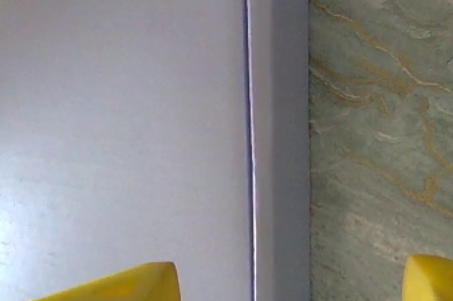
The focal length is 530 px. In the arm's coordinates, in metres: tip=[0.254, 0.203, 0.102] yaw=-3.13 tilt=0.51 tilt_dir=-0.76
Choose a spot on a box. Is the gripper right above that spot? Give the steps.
Box: pixel (89, 115)
Going straight down, the gripper lands at: (388, 166)
Offset right in the picture ≈ -0.086 m
Offset up in the picture ≈ 0.021 m
Picture right, in the arm's axes = (cos(yaw), sin(yaw)) = (cos(-3.13), sin(-3.13)) = (-1.000, -0.012)
Picture up, in the arm's axes = (-sin(yaw), cos(yaw)) = (0.012, -1.000)
Move = offset right × picture right + offset up × picture up = -0.086 × (-1.000, -0.012) + 0.021 × (0.012, -1.000) = (0.086, -0.020) m
New position = tip + move = (0.254, 0.203) + (0.086, -0.020) = (0.340, 0.183) m
Distance to move = √(0.086² + (-0.020)²) = 0.088 m
Lined up (within 0.02 m)? 0.088 ≥ 0.02, so no
